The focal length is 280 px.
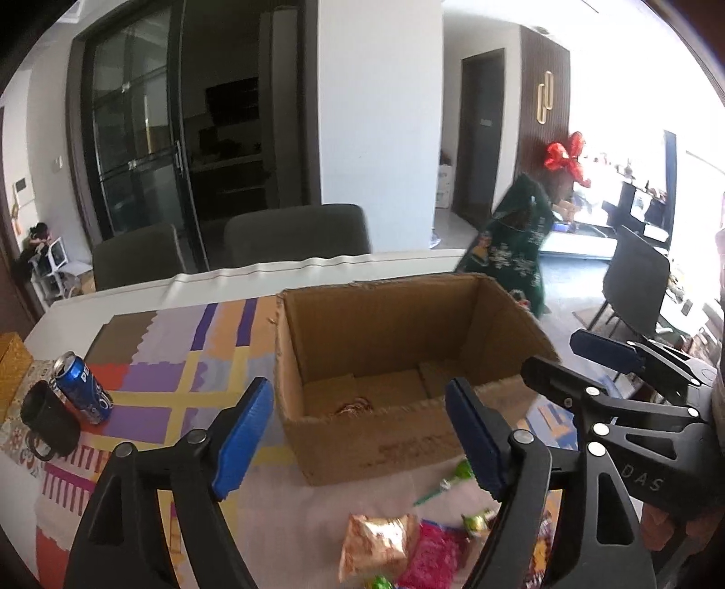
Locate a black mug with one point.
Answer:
(45, 424)

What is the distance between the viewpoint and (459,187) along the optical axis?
3194 millimetres

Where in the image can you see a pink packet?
[435,553]

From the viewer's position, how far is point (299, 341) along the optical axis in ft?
1.006

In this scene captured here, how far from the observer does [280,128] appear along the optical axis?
120.5cm

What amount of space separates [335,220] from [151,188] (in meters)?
1.320

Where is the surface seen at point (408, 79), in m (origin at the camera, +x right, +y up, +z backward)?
(0.233, 1.079, -0.972)

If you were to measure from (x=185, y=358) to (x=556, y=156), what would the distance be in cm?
287.3

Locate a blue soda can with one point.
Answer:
(84, 388)

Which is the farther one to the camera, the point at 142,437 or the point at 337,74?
the point at 337,74

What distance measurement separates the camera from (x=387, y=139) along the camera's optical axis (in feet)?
3.799

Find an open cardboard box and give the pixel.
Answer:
[363,435]

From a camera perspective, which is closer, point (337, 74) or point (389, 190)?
point (337, 74)

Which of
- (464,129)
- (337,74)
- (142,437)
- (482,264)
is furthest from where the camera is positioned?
(464,129)

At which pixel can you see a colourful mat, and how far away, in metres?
(181, 376), 0.358 metres

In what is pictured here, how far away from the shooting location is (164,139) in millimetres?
1018

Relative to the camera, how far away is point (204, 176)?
7.564 ft

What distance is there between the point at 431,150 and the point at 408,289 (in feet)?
4.093

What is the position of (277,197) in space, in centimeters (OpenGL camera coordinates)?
(-47.5, 64.6, -148.7)

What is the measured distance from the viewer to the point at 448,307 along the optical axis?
1.034 feet

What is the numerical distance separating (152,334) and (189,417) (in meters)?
0.238

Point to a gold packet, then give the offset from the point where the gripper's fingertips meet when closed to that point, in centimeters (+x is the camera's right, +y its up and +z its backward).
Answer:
(379, 544), offset (1.7, -16.3, -4.0)

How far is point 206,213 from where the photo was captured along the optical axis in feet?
8.345
